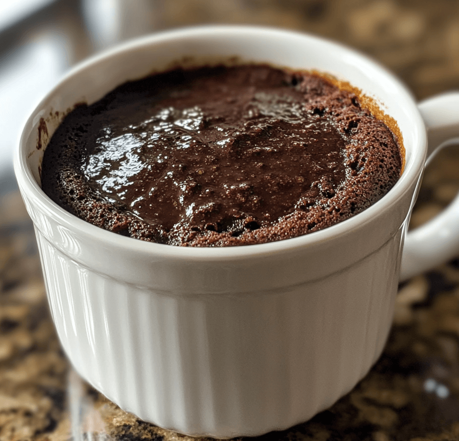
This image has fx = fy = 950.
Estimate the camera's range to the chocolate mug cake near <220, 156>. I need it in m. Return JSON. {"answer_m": 0.231}
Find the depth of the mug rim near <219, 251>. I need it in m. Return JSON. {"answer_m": 0.192}
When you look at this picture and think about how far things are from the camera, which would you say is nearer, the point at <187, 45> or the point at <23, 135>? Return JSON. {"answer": "point at <23, 135>"}
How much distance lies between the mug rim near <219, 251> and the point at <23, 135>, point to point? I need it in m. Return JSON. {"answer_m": 0.066}
